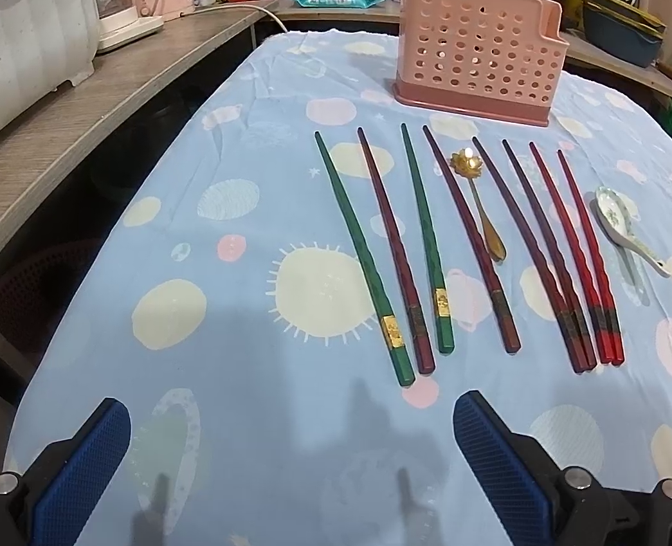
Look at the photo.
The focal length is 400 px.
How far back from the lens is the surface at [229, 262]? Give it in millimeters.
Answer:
About 238 millimeters.
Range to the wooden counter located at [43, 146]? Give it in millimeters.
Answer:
About 271 millimeters.
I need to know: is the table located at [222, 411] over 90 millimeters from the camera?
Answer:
Yes.
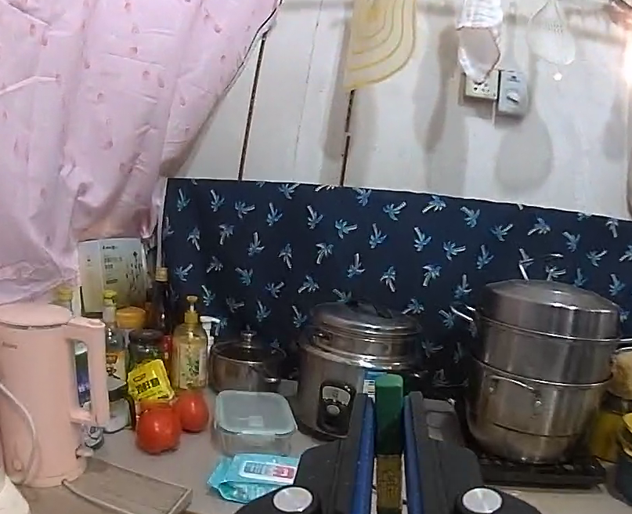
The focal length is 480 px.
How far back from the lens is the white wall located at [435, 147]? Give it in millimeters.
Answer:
About 1227 millimeters.
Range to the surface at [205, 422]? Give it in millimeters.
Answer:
About 899 millimeters.
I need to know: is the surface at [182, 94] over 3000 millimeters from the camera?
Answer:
No.
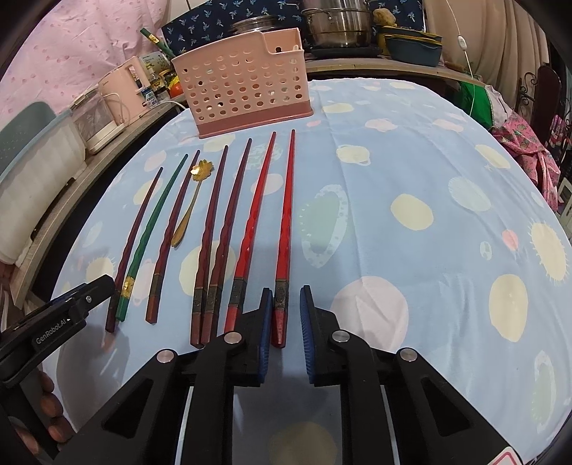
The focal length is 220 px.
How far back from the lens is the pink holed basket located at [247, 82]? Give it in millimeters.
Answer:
About 245 millimeters.
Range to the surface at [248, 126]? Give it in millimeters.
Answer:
About 293 millimeters.
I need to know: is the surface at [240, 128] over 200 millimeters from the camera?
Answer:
Yes.
